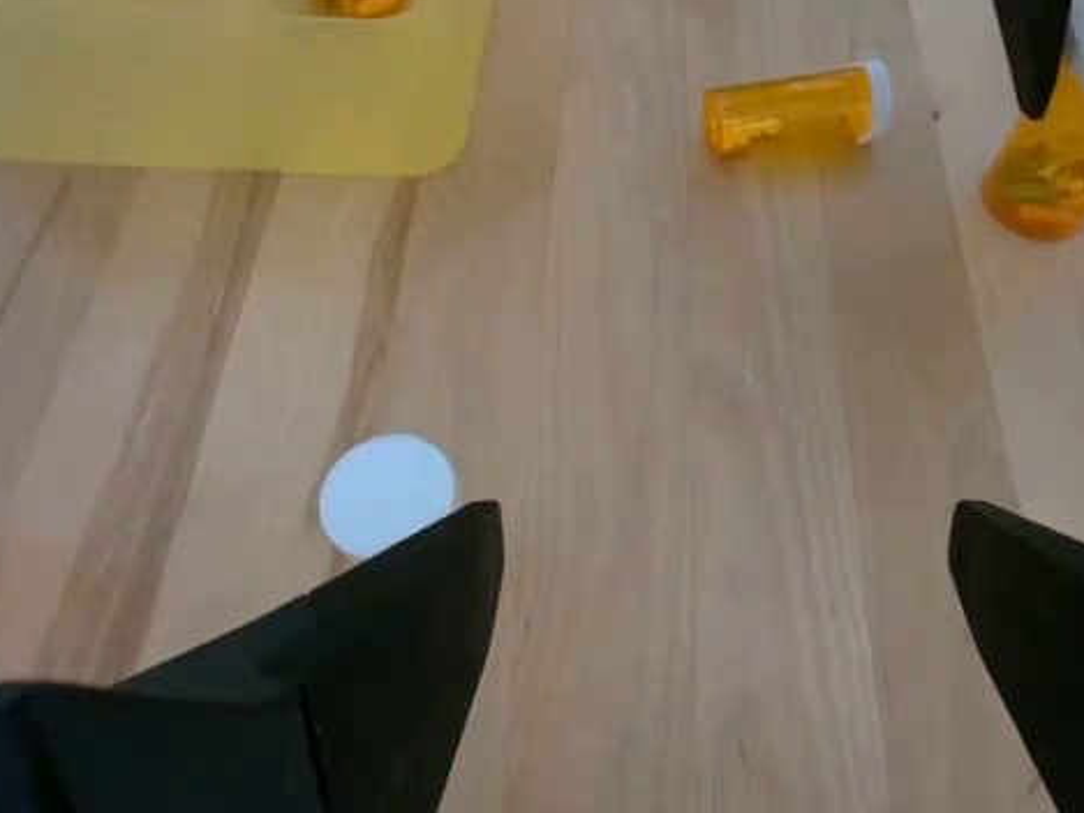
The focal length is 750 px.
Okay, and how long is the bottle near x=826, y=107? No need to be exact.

About 0.06 m

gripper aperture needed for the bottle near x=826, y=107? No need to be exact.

About 0.02 m

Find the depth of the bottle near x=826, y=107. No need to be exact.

About 0.26 m

